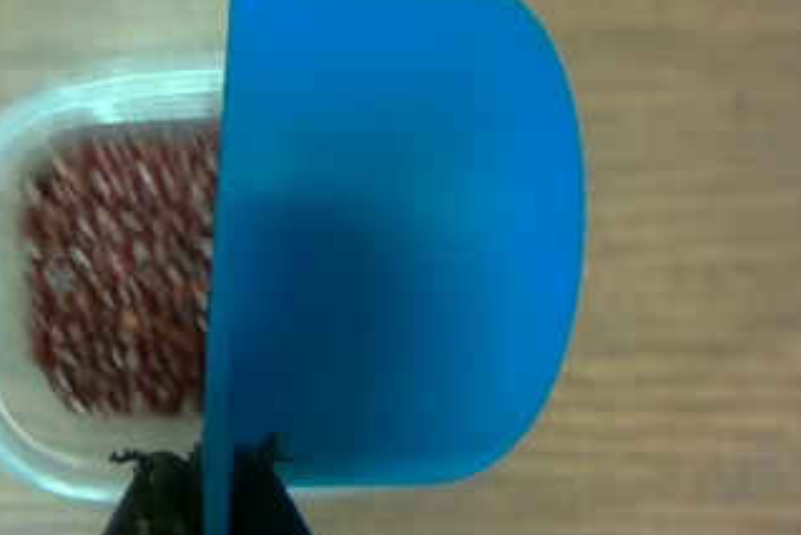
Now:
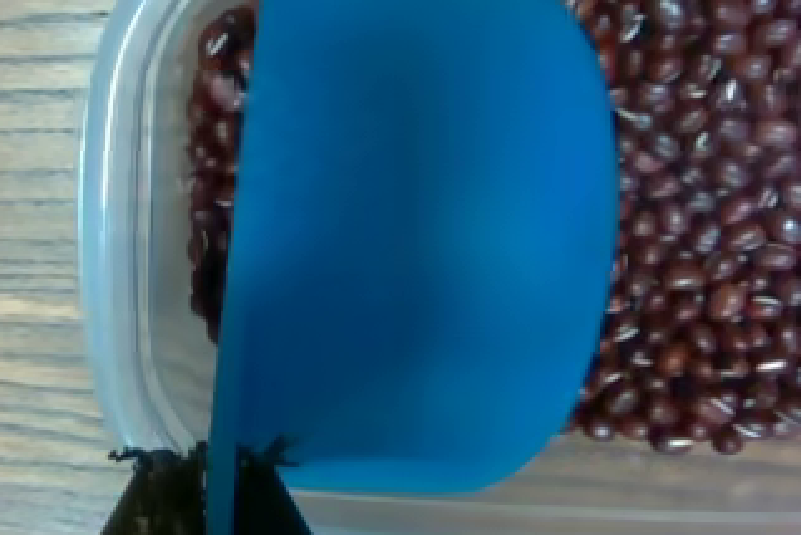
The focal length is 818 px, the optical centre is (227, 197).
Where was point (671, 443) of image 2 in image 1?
hidden
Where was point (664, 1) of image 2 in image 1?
hidden
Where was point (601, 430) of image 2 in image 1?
hidden
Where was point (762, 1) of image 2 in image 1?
hidden
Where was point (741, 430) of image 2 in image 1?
hidden
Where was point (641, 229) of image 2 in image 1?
hidden
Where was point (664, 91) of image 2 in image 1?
hidden
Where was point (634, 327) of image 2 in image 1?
hidden
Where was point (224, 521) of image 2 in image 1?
on the gripper
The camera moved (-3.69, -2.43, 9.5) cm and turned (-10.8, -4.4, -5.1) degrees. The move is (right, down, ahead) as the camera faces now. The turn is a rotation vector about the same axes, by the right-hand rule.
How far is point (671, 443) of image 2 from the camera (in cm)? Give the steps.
Same point in image 1: hidden, so can't triangulate
Estimated depth ~ 15.7 cm
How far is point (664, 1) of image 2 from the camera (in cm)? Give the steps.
Same point in image 1: hidden, so can't triangulate
Estimated depth ~ 15.0 cm
